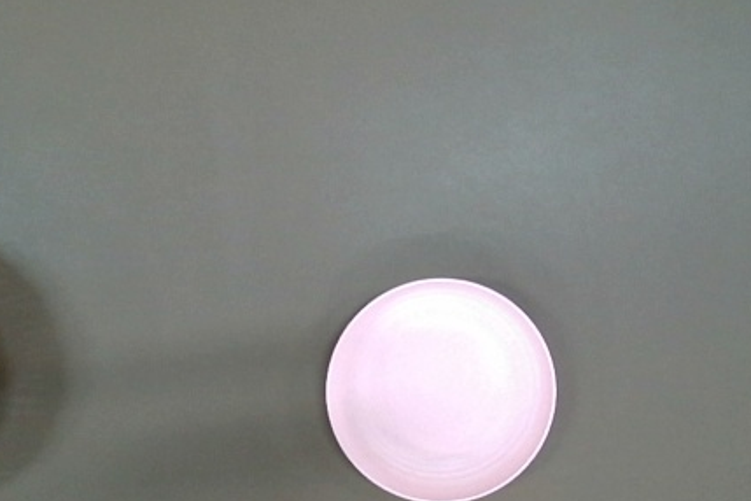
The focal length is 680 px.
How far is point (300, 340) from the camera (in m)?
0.603
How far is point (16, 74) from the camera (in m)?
0.588
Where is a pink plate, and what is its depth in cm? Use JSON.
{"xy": [440, 382], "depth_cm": 59.9}
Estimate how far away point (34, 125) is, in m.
0.591
